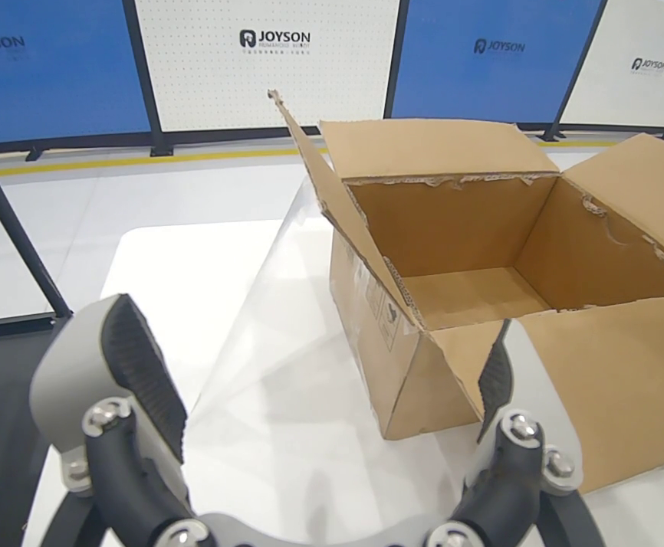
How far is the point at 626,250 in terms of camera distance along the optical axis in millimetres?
405

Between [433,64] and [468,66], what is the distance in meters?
0.276

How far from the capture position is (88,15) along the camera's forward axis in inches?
73.27

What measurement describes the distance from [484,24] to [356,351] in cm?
290.7

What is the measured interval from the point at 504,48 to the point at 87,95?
2721 millimetres

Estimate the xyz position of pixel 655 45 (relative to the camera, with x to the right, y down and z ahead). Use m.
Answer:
(2.583, -1.838, 2.922)

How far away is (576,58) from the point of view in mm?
2847

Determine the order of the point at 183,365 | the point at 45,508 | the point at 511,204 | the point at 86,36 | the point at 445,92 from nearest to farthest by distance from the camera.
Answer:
the point at 45,508 → the point at 183,365 → the point at 511,204 → the point at 86,36 → the point at 445,92

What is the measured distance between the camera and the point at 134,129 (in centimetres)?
228.4

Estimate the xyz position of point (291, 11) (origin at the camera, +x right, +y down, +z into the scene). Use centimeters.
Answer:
(-23.1, -149.2, 216.0)

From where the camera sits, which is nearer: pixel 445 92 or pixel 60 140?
pixel 60 140

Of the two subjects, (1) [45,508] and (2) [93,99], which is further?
(2) [93,99]

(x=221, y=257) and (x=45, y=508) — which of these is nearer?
(x=45, y=508)

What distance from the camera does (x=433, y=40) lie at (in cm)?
249.9

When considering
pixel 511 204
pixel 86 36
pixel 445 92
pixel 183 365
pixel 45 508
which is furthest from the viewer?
pixel 445 92

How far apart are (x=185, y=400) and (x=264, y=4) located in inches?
94.03

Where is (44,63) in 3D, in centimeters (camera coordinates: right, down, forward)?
(-154.4, -113.6, 192.0)

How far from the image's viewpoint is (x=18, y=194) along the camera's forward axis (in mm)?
1922

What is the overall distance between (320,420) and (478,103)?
3068 mm

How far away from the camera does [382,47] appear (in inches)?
95.56

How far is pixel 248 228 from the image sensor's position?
24.58 inches

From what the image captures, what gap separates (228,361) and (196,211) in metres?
1.659

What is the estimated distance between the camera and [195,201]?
1976 millimetres
